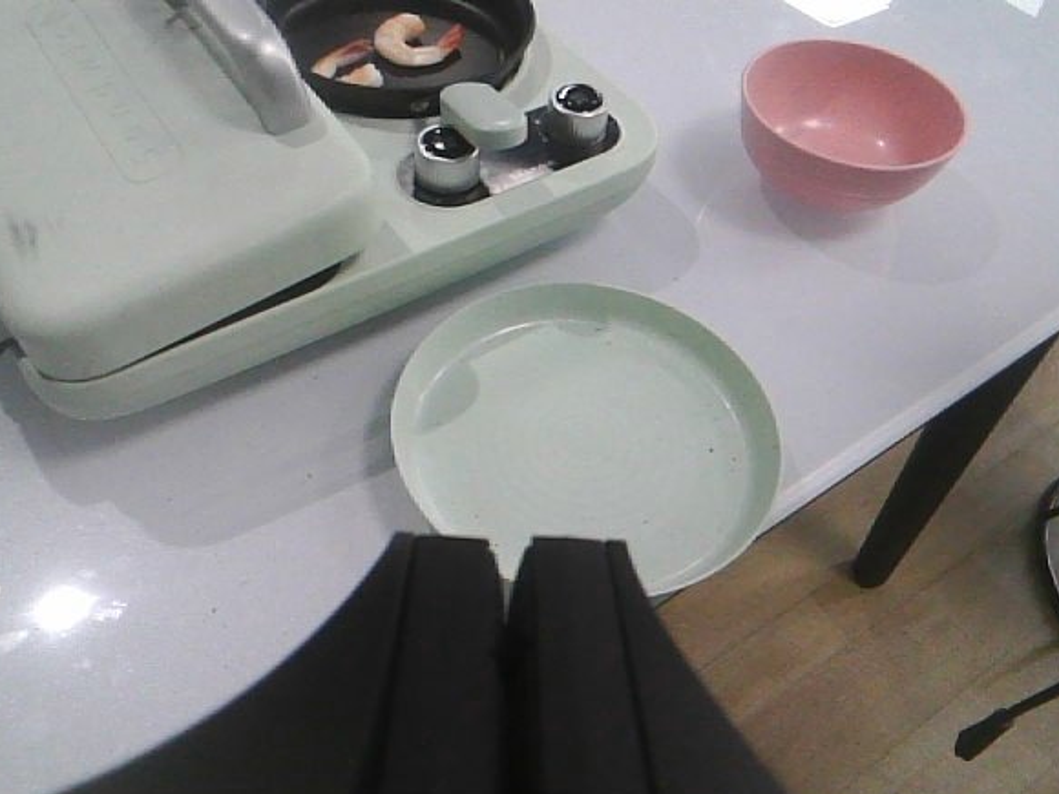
Edge to edge, the pink bowl spans 0.137 meters.
As far as I can tell, the pink bowl is 0.585 meters from the camera.
